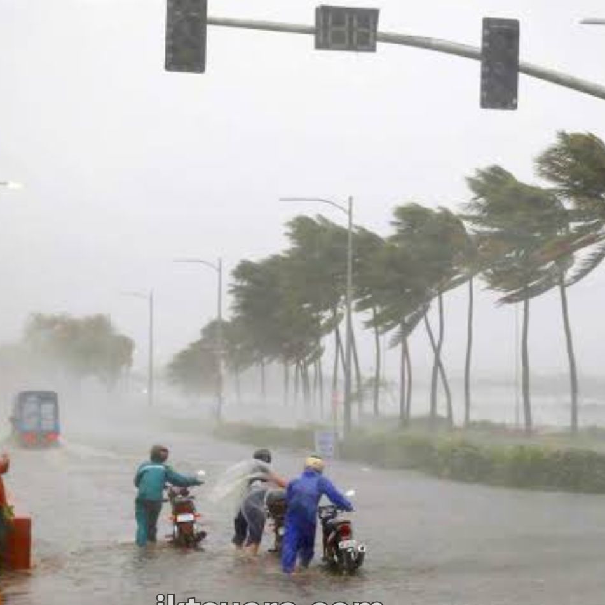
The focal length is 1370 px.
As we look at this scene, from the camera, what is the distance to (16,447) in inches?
2423

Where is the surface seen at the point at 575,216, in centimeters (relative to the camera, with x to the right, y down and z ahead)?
(849, -268, 4280)

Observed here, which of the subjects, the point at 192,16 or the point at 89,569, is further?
the point at 89,569

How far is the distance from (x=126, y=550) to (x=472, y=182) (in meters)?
35.9

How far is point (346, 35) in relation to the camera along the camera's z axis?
50.5 feet

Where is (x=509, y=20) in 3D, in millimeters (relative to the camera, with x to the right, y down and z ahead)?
(2281, -3107, 15179)

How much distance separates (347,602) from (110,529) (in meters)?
9.31

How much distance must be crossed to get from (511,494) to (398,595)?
16.6 meters

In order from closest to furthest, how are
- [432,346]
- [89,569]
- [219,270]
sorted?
[89,569]
[432,346]
[219,270]

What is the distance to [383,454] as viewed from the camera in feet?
151

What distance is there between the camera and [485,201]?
2053 inches

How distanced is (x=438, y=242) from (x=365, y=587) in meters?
44.3

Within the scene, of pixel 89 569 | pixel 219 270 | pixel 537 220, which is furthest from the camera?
pixel 219 270

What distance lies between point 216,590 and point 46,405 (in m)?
47.7

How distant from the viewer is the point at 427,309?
206 ft

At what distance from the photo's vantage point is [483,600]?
1422 centimetres

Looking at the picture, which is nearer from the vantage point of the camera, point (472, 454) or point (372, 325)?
point (472, 454)

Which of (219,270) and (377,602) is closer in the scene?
(377,602)

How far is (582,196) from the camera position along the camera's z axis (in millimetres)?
41240

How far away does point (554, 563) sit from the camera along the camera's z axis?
17474 mm

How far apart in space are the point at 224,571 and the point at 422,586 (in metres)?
2.64

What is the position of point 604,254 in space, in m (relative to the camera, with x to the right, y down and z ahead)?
(9.38, -1.49, 42.70)

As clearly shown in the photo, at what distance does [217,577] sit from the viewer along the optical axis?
1615cm
